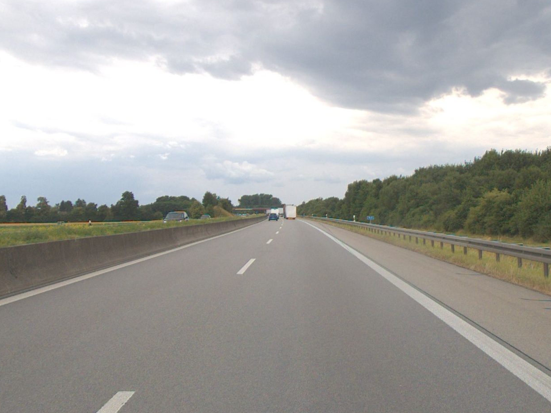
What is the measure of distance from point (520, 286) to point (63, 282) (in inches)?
394

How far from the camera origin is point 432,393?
6.14 metres

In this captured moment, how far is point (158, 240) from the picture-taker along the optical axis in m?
29.1

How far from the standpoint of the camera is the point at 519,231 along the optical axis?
78.3m

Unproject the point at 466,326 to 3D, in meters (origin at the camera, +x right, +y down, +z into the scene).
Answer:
(2.61, 1.57, 9.73)

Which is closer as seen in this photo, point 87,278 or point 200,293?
point 200,293

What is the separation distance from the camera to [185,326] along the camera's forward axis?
391 inches

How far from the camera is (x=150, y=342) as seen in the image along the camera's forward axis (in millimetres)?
8741

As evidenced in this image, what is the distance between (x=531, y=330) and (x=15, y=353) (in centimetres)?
636

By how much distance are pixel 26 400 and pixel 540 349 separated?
5.48 m

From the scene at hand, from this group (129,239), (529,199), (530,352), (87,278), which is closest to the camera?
(530,352)

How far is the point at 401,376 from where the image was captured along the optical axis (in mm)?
6739

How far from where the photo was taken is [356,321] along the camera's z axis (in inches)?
400

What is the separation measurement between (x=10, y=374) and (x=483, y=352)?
4.91 metres

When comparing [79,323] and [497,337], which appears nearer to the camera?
[497,337]

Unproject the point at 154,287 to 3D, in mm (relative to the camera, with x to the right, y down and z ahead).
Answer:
(-2508, 1614, 15101)

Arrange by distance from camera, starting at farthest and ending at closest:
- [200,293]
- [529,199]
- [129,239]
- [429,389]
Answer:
1. [529,199]
2. [129,239]
3. [200,293]
4. [429,389]

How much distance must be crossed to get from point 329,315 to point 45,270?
25.3ft

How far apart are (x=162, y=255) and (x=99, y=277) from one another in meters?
8.68

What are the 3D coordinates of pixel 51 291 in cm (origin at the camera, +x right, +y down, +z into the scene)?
(-442, 161, 1445)

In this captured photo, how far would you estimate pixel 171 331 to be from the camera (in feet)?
31.1

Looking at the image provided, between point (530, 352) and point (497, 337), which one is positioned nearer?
point (530, 352)

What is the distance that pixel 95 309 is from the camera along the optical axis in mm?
11726
